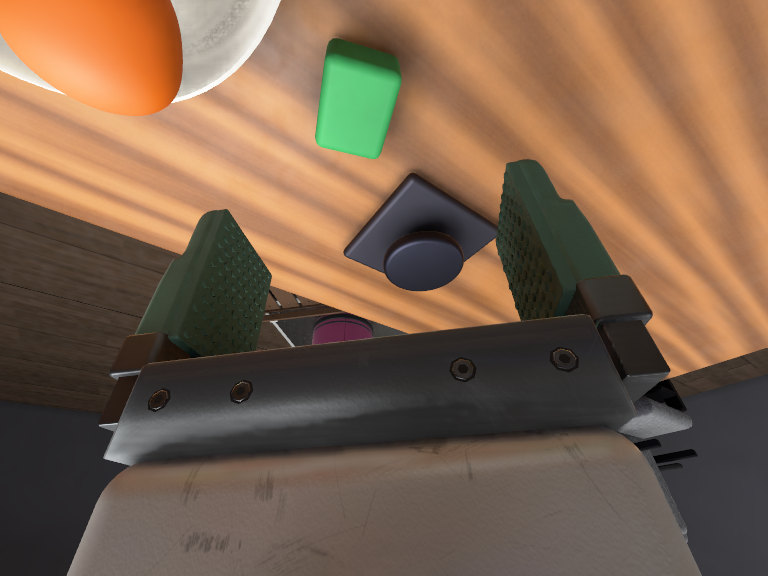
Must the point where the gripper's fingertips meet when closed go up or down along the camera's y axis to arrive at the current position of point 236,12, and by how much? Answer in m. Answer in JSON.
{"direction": "up", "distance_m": 0.096}

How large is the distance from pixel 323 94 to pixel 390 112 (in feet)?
0.12

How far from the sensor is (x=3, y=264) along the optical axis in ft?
4.45

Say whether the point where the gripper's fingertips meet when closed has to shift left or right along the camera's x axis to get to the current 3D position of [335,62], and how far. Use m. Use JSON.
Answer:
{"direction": "left", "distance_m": 0.019}

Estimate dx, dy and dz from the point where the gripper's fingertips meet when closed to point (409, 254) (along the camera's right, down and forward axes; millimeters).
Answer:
(25, -3, 134)

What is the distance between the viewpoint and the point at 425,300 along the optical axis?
375mm

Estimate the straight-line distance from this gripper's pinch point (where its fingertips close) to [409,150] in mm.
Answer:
129

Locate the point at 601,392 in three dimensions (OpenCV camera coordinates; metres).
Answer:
(0.036, 0.017, 0.056)

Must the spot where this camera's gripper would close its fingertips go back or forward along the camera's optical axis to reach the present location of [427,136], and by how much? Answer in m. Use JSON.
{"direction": "forward", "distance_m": 0.097}

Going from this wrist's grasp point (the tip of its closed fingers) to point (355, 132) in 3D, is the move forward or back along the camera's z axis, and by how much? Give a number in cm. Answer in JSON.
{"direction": "forward", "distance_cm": 6.3}

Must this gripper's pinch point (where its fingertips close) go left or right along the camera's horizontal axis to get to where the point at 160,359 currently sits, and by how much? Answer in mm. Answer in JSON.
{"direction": "left", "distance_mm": 51}

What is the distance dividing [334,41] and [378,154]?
0.06m

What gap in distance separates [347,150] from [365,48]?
51mm

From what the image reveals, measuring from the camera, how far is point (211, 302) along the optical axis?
10.4 centimetres

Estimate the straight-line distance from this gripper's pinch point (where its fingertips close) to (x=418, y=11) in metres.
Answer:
0.13

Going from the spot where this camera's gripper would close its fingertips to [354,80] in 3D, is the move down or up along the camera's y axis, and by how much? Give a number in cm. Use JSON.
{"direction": "up", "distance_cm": 8.1}

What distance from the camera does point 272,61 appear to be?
18.9 centimetres

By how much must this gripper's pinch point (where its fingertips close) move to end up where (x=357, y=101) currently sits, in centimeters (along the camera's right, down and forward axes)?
(-0.9, -7.5, 5.0)

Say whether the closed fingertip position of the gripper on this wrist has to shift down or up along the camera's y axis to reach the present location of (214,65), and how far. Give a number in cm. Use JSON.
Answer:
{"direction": "up", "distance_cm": 7.5}

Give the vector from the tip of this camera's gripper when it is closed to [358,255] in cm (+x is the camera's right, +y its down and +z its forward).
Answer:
(-1.8, -0.6, 17.1)
